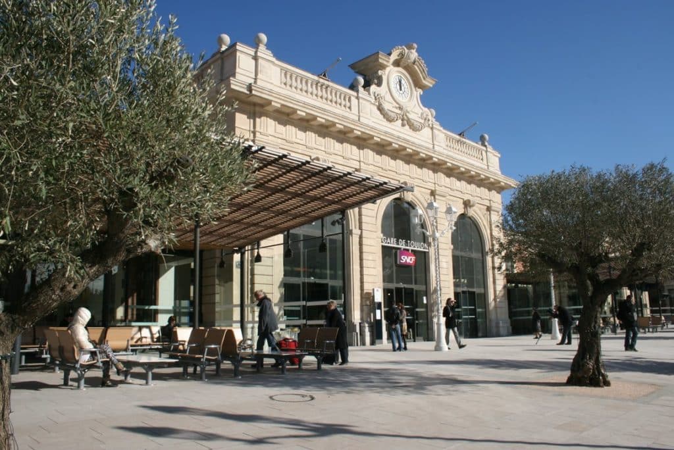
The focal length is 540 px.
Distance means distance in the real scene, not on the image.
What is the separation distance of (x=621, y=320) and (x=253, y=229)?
1196cm

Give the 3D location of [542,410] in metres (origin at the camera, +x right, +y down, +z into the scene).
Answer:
(2.77, 2.51, 7.34)

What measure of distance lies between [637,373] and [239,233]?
10.6 meters

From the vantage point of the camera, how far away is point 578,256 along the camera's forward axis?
1020cm

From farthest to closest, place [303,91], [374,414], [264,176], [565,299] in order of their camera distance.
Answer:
[565,299], [303,91], [264,176], [374,414]

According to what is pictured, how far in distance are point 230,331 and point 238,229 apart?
17.0 feet

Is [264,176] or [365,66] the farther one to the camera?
[365,66]

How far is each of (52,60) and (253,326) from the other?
42.0ft

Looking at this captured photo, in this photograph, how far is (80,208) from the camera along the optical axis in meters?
5.10

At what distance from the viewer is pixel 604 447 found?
17.7ft

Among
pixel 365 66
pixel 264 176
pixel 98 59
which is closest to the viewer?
pixel 98 59

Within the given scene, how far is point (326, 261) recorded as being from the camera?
21.5 metres

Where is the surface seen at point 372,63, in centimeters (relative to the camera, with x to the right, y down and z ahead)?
(161, -738, 2483)

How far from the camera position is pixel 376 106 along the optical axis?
2414 centimetres

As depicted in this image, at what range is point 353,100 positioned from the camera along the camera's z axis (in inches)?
907

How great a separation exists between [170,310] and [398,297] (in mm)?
10123

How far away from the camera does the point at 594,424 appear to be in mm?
6457

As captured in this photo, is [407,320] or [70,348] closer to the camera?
[70,348]

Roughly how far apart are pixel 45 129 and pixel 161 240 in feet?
4.78

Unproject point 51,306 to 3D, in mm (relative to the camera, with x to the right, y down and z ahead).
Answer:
(-2360, 676, 4488)

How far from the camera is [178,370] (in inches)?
473

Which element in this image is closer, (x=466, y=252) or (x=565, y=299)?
(x=466, y=252)

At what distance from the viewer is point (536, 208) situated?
11258mm
